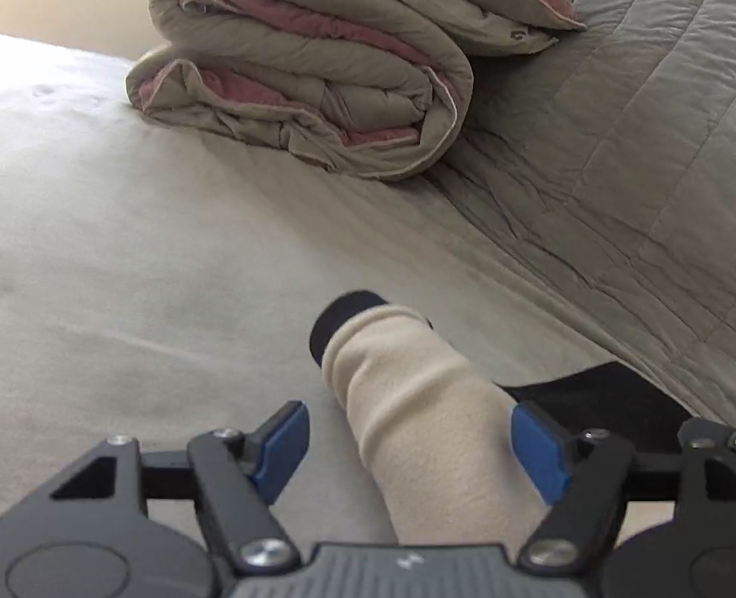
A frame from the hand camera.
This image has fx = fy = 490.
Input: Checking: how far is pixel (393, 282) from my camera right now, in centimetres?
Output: Approx. 37.6 cm
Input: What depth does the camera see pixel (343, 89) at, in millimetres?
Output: Approx. 650 mm
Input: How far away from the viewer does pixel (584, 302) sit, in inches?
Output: Approx. 18.6 in
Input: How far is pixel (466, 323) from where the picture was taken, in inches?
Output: Approx. 14.1 in
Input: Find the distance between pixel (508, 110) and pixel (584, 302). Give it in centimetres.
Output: Approx. 40.9 cm
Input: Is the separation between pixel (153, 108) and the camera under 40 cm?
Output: No
